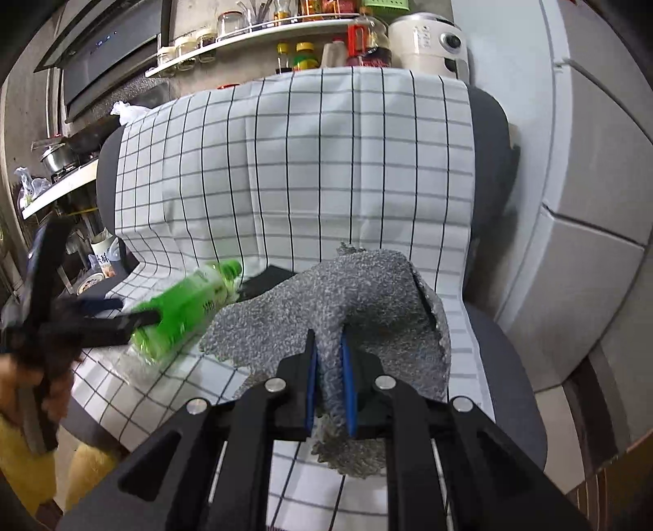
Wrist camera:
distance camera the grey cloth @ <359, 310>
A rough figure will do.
Approximately 12 cm.
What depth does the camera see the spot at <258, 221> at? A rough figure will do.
39 cm, roughly.
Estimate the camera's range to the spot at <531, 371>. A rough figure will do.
50 cm from the camera.
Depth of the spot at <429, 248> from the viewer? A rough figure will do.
36 cm.
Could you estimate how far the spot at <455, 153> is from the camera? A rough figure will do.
About 29 cm.
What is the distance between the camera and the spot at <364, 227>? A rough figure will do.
Estimated at 36 cm.
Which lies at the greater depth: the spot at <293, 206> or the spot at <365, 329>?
Probably the spot at <293, 206>.
